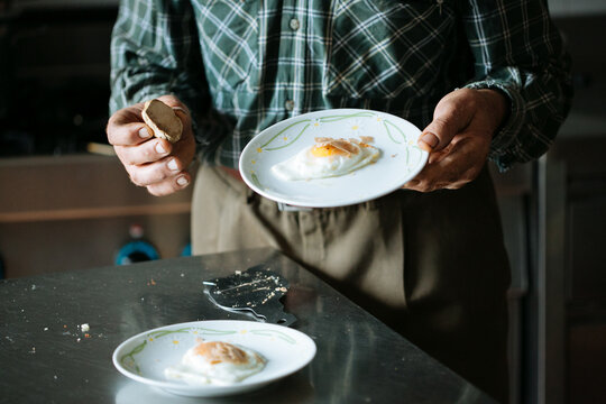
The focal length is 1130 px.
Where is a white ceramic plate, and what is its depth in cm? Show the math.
Position in the image: (185, 336)
Edges: (113, 358), (313, 349)
Size in the image = sqrt((313 - 113)^2 + (358 - 349)^2) = 200 px
Actual size ≈ 18.2 cm
Distance from the camera = focal length * actual size / size in the image = 1130 * 18.2 / 200 = 102.8 cm
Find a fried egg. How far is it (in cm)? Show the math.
Position in the image: (328, 159)
Edges: (272, 171), (378, 149)
Size in the image = sqrt((378 - 272)^2 + (171 - 149)^2) = 108 px
Actual size ≈ 11.3 cm
Distance from the camera = focal length * actual size / size in the image = 1130 * 11.3 / 108 = 118.2 cm
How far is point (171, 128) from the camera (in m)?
1.21
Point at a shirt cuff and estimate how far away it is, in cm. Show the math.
Position in the image: (507, 127)
Edges: (502, 81), (507, 168)
Size in the image = sqrt((507 - 502)^2 + (168 - 81)^2) = 87 px
Actual size ≈ 10.1 cm
Distance from the camera = focal length * actual size / size in the image = 1130 * 10.1 / 87 = 131.2 cm
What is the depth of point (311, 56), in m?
1.33
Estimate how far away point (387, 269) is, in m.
1.35
